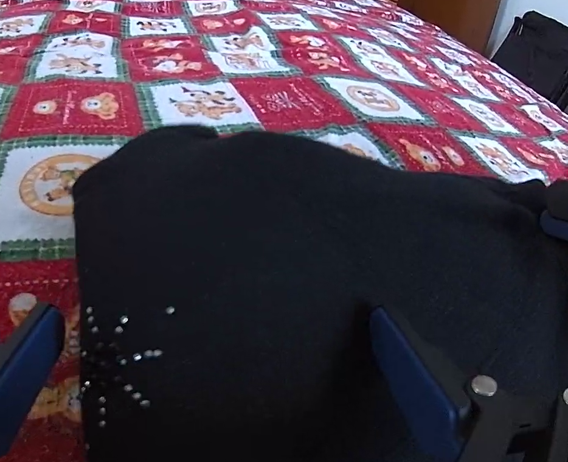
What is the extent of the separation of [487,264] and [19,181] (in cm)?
23.1

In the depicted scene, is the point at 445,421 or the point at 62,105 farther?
the point at 62,105

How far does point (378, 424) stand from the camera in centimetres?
10.3

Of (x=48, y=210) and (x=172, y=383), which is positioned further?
(x=48, y=210)

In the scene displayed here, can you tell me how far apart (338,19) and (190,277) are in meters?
0.598

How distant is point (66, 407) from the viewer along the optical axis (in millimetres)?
97

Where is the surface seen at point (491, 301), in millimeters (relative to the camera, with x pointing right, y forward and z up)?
(91, 141, -31)

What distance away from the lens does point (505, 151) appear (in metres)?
0.334

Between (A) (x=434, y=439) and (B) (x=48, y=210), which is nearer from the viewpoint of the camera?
(A) (x=434, y=439)

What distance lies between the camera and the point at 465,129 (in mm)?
345

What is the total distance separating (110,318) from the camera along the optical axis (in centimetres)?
10.4

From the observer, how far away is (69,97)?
0.228 m

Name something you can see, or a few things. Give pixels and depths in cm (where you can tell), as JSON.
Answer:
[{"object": "black suitcase", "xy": [542, 53]}, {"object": "black pants", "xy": [286, 242], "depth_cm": 12.8}]

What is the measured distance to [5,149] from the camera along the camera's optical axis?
169mm

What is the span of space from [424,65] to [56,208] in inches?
21.84

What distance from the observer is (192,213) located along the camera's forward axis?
0.126 m

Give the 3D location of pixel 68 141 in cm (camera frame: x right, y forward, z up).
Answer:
(-12.7, 19.0, 5.3)
